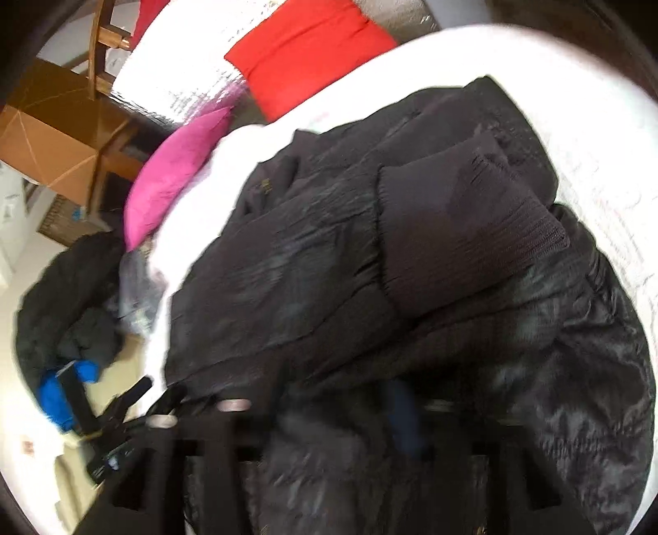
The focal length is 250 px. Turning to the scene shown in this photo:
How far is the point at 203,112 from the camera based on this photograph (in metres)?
0.67

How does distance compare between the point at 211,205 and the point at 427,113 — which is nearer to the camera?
the point at 427,113

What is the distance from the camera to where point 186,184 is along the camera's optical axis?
1.532 ft

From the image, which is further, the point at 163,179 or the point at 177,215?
the point at 177,215

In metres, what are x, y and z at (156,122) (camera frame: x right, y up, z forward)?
(-0.677, 0.633, 0.635)

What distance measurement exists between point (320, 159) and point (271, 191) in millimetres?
77

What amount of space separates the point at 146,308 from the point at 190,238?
284 millimetres

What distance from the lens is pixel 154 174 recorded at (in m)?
0.45

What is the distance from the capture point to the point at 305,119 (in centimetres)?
37.1

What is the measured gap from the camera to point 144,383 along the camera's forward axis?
234 millimetres

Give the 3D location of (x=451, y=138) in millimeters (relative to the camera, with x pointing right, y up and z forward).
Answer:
(79, 98, 132)

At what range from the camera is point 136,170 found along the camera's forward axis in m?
0.64

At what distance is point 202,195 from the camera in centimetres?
48.3

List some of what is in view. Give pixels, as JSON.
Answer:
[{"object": "ribbed cuff", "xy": [465, 231]}]

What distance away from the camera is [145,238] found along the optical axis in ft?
1.92

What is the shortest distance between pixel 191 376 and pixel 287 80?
0.65 metres

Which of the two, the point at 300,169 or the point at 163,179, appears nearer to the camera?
the point at 300,169

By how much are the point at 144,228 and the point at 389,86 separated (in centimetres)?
66.0
